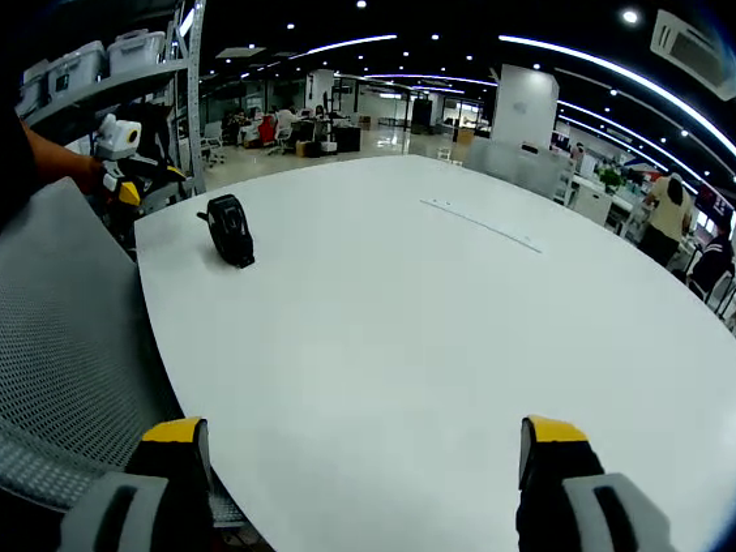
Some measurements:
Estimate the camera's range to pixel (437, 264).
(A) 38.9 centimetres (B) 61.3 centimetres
A
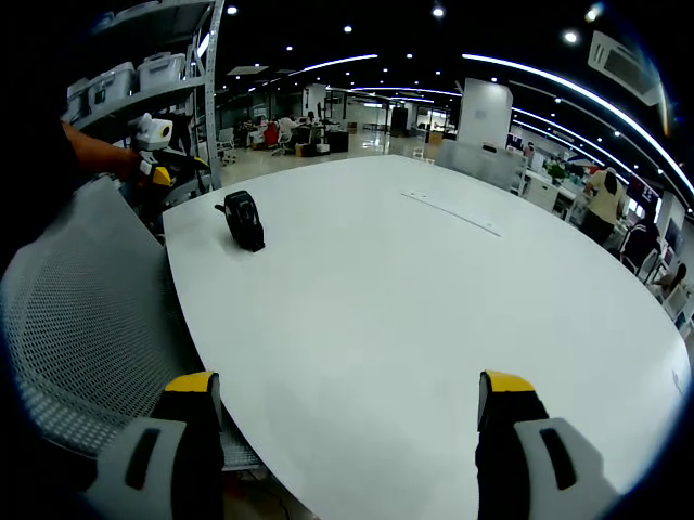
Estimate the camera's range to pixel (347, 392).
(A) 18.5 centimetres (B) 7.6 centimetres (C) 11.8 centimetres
A
